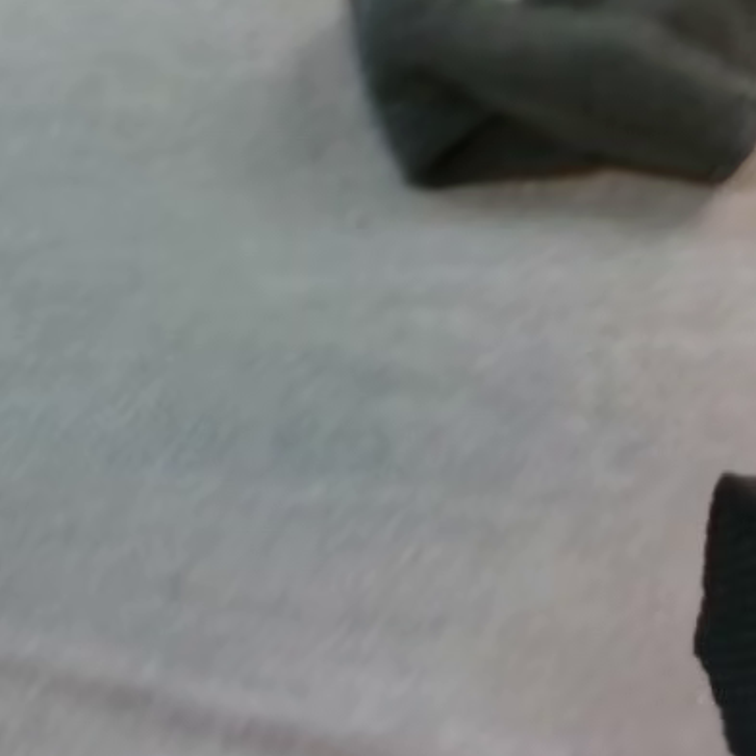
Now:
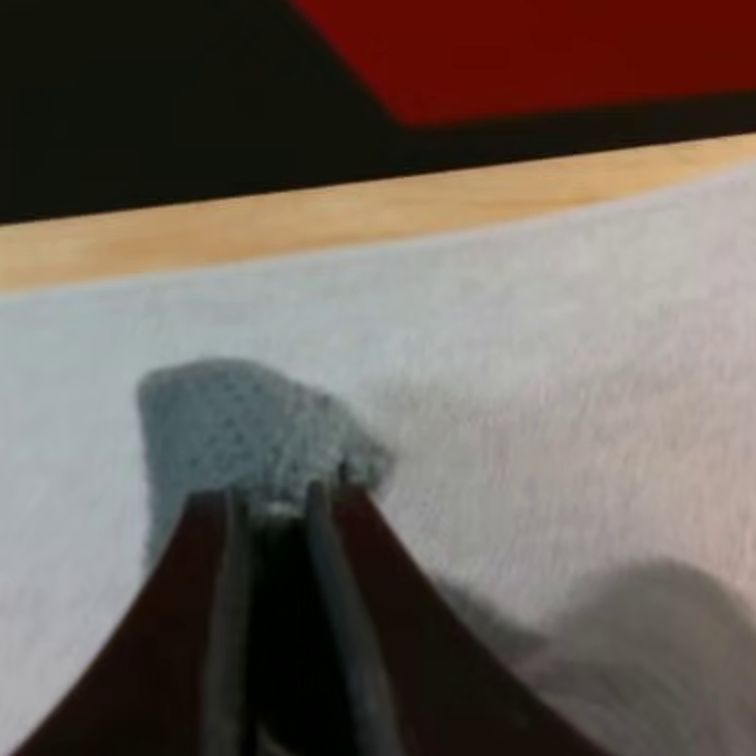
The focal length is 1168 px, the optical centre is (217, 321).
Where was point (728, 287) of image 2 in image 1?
out of view
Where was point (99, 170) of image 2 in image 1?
out of view
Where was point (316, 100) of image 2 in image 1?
out of view
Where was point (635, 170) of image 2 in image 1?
out of view
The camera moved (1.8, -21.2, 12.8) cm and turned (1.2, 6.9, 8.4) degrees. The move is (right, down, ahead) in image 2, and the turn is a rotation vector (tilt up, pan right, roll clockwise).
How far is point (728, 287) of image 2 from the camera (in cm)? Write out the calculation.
Match in image 1: out of view, so can't triangulate
Estimated depth ≈ 43.8 cm
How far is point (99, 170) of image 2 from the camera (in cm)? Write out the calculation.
Match in image 1: out of view, so can't triangulate
Estimated depth ≈ 57.2 cm
